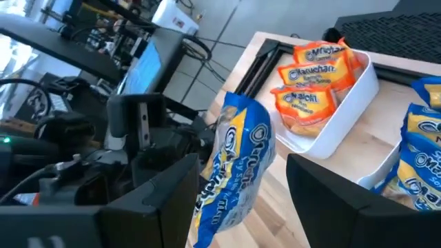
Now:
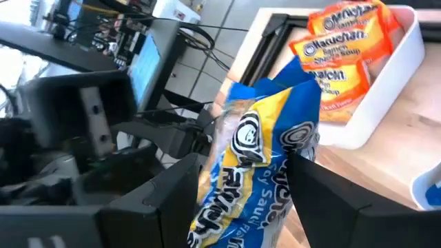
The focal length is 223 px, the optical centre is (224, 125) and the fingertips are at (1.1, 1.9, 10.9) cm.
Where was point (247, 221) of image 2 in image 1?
[229, 189]
